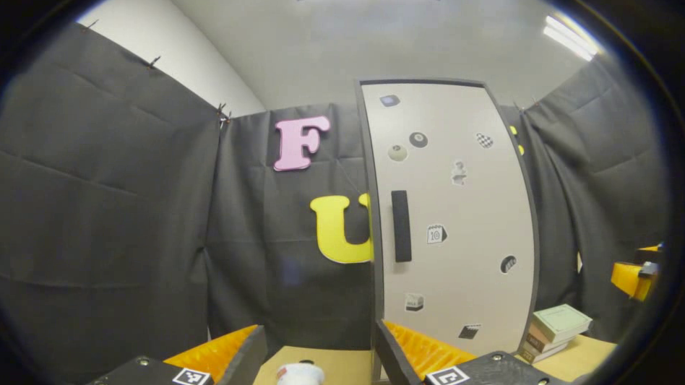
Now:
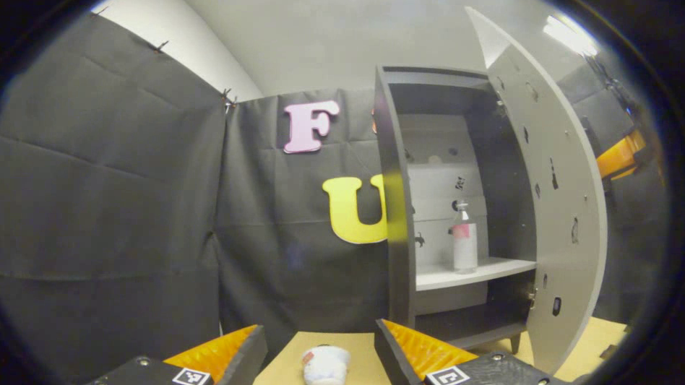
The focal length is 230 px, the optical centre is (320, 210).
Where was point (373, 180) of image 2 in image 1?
[361, 198]
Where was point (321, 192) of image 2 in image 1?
[309, 211]
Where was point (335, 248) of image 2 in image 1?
[321, 266]
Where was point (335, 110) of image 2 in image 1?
[326, 126]
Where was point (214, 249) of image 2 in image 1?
[204, 264]
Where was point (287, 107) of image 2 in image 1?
[279, 124]
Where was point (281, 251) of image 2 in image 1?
[268, 267]
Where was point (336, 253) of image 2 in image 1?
[321, 271]
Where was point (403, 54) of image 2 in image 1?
[401, 65]
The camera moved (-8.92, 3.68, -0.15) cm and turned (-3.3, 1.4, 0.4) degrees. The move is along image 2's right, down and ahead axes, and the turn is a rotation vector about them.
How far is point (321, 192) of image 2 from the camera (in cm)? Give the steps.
In image 1: (309, 211)
Lens distortion: small
Without the rotation = (309, 211) rotated by (3.3, -1.4, -0.4) degrees = (303, 198)
Disparity in x = 303 − 321 = -18 px
Pixels from centre = 303 − 320 = -17 px
Depth = (focal length × move right − pixels from centre × move ahead) / disparity = (230 × (-8.92) − (-17) × (-0.15)) / (-18) = (-2051.6 − 2.55) / (-18) = -2054.15 / (-18) = 114.1 cm
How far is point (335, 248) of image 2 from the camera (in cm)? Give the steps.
In image 1: (321, 266)
Lens distortion: too large to triangulate
Estimated depth ≈ 105.5 cm
